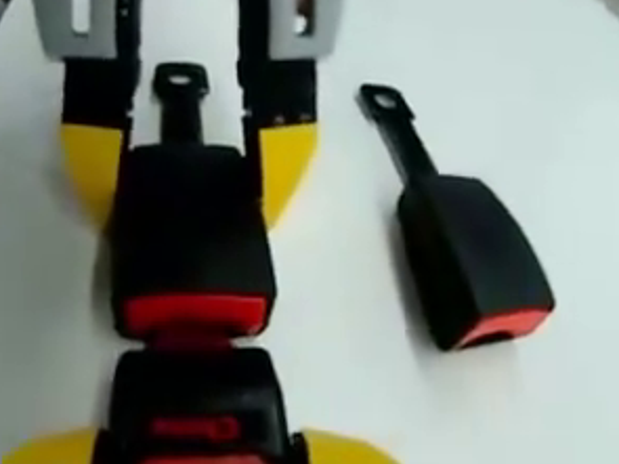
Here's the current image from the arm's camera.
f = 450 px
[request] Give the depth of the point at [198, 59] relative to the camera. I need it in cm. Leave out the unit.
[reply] 23
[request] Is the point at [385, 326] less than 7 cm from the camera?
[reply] No.
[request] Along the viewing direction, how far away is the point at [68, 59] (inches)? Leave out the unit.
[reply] 4
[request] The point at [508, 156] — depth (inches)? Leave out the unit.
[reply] 10
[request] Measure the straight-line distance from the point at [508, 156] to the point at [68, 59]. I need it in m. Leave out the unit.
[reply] 0.25
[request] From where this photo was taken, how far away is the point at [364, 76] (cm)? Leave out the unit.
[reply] 26
